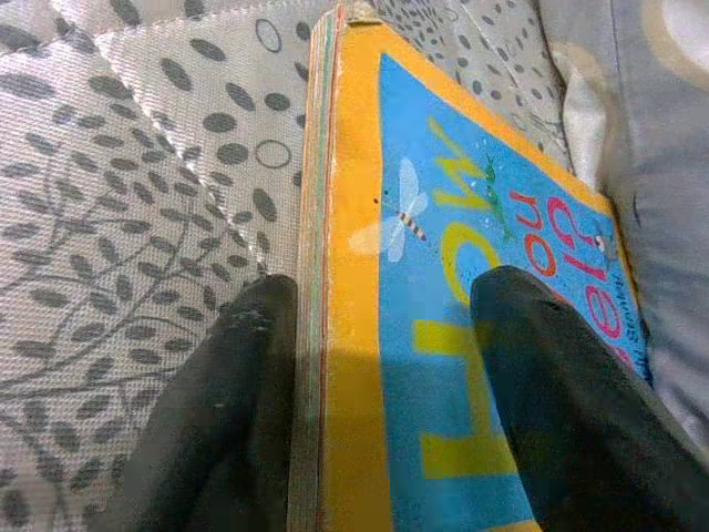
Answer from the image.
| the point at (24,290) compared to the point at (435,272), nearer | The point at (24,290) |
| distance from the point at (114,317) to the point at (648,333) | 8.6 in |
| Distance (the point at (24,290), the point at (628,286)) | 9.2 in |
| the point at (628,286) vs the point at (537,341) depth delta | 5.7 in |
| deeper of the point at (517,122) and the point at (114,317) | The point at (517,122) |
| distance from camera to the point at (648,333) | 8.1 in |
